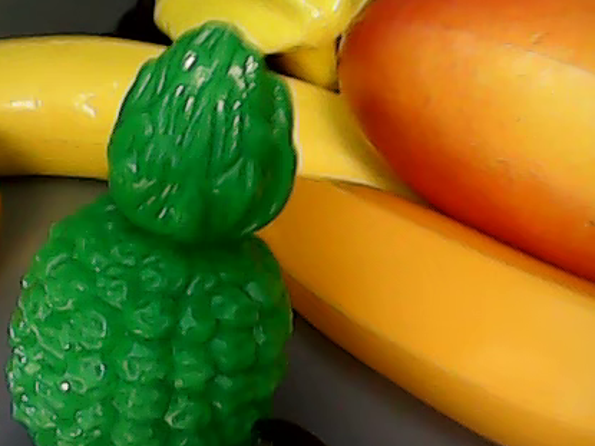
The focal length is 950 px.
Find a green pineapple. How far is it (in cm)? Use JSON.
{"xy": [151, 329], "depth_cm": 11.9}
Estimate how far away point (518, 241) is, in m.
0.155
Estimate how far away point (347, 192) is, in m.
0.174
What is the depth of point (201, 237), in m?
0.121
